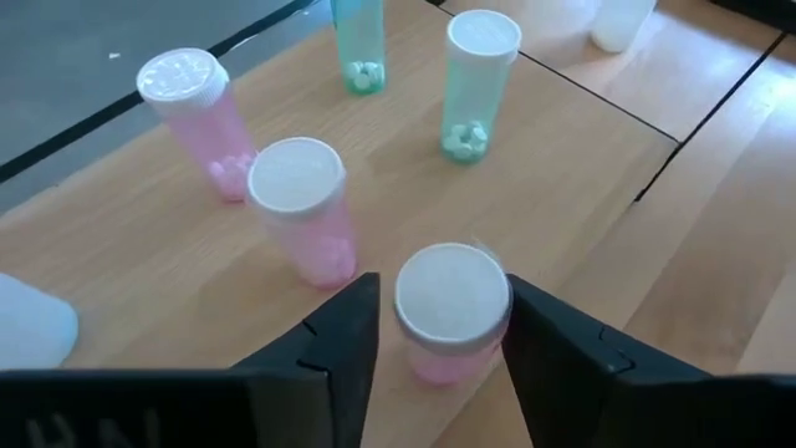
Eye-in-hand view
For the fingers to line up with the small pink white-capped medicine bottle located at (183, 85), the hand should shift 3.2 inches left.
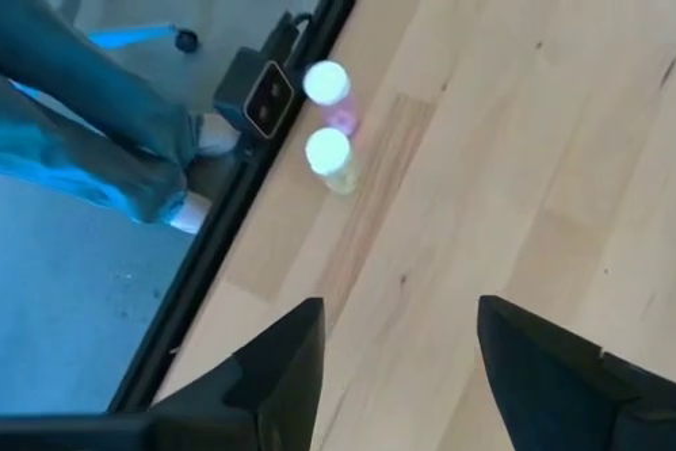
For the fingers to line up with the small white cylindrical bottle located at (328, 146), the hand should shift 1.3 inches left.
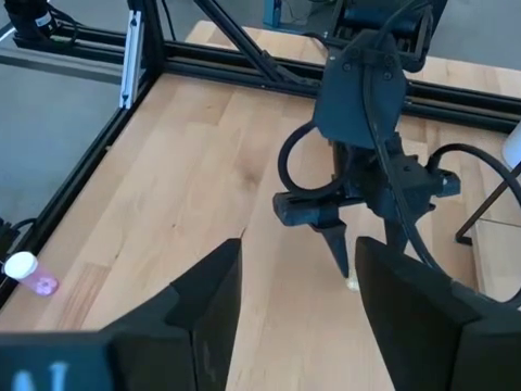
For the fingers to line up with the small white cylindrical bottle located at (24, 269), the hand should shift 10.1 inches left.
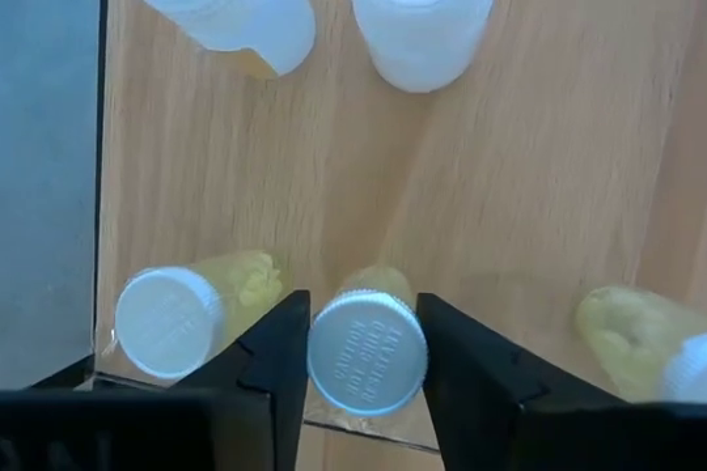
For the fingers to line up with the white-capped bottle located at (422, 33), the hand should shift 0.4 inches right.
